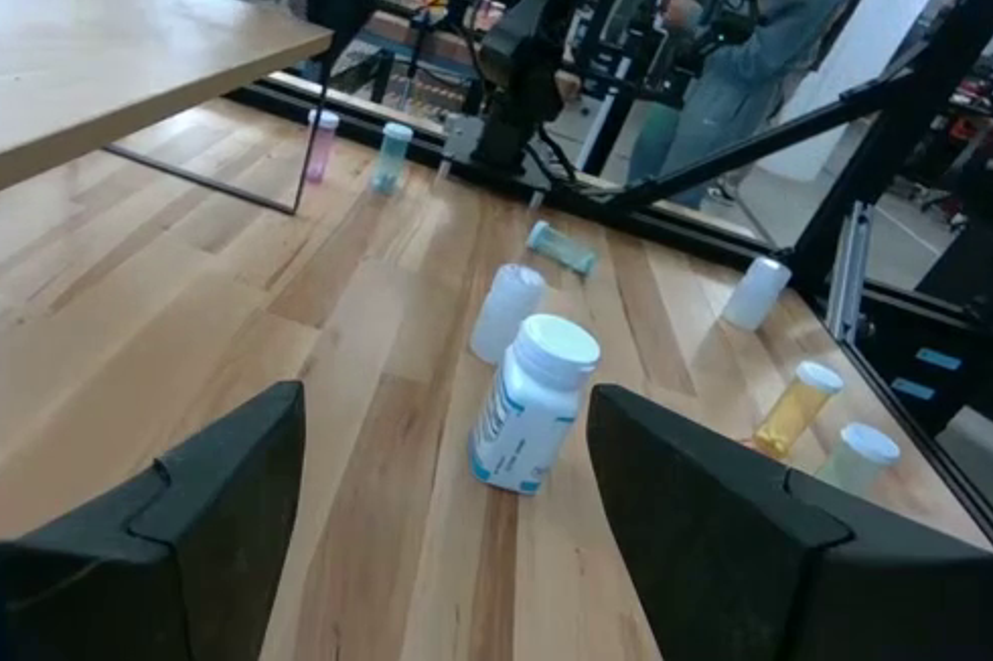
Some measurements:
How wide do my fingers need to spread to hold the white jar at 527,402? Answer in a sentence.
Edge to edge, the white jar at 527,402 spans 4.0 centimeters.
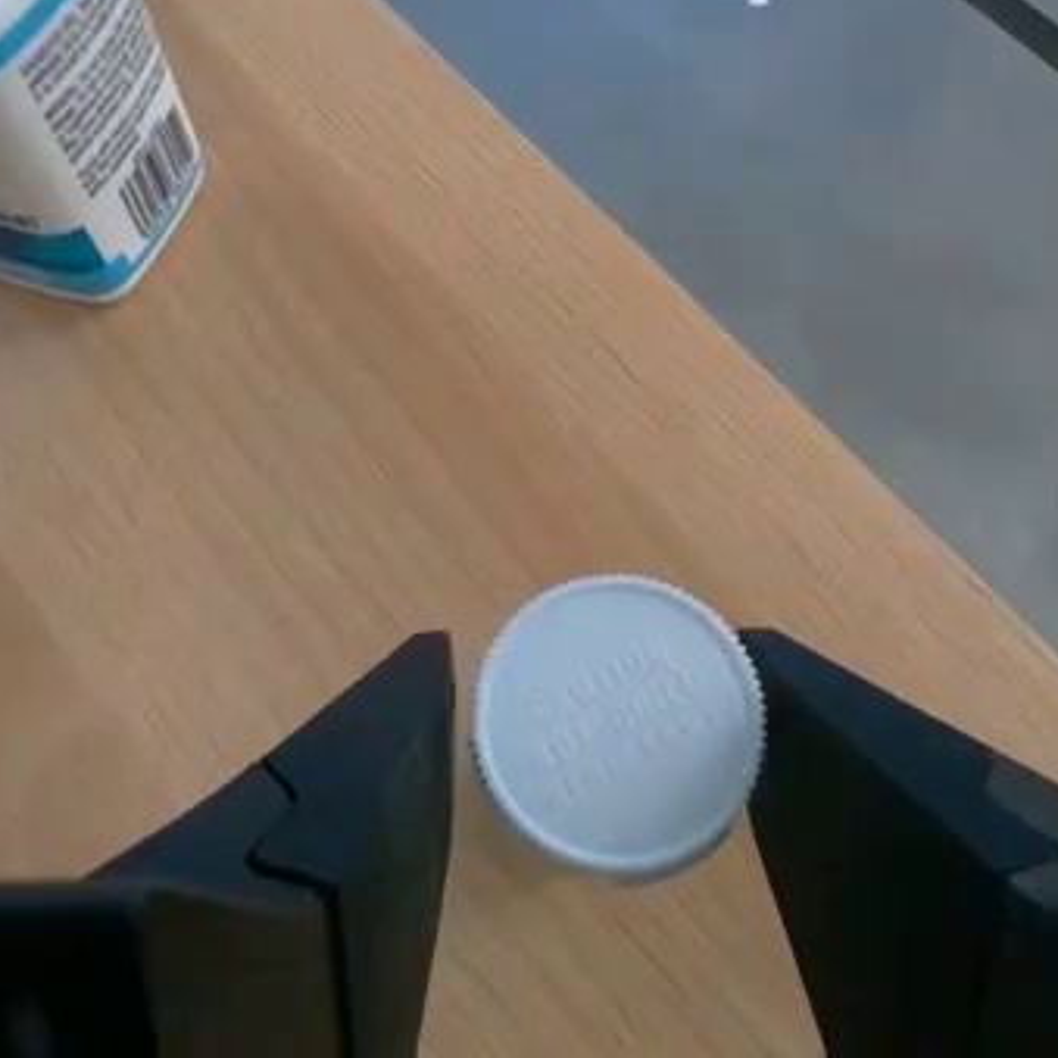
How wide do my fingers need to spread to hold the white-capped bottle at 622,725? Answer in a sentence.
Edge to edge, the white-capped bottle at 622,725 spans 2.4 centimeters.
